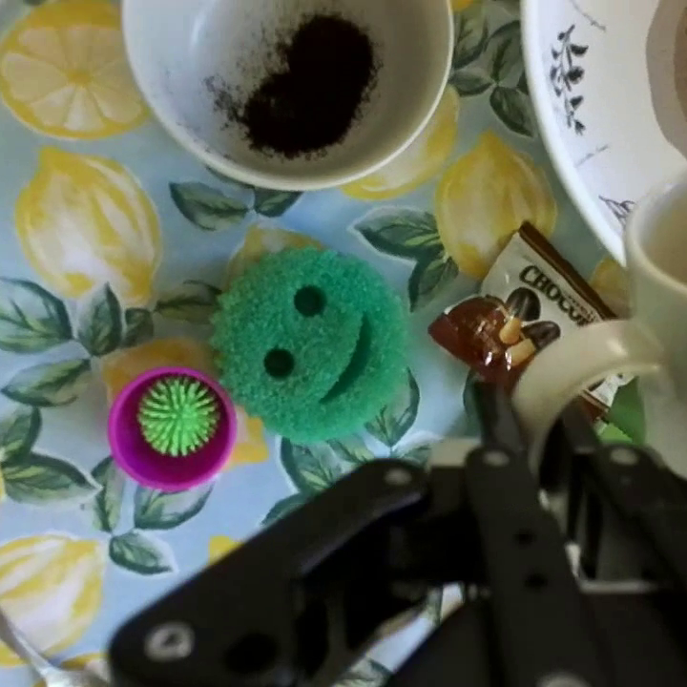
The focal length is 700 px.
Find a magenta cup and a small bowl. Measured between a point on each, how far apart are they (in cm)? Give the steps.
Magenta cup: pixel (120, 444), depth ~ 33.4 cm
Small bowl: pixel (197, 57), depth ~ 35.1 cm
Gap in the image plane ~ 19.4 cm
Depth gap = 35.1 - 33.4 = 1.7 cm
Straight-line distance = sqrt(gap in the image plane**2 + depth gap**2) = sqrt(19.4**2 + 1.7**2) = 19.5 cm
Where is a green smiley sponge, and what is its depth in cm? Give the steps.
Pixel: (311, 343)
Opposite edges: (243, 274), (380, 410)
Size in the image = sqrt((380 - 243)**2 + (410 - 274)**2) = 193 px
Physical size ~ 9.5 cm
Distance from the camera = focal length * physical size / size in the image = 700 * 9.5 / 193 = 34.5 cm
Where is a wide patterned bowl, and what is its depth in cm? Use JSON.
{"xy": [597, 95], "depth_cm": 34.6}
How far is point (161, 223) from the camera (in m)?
0.366
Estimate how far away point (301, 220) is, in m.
0.376
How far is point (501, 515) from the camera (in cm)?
10.2
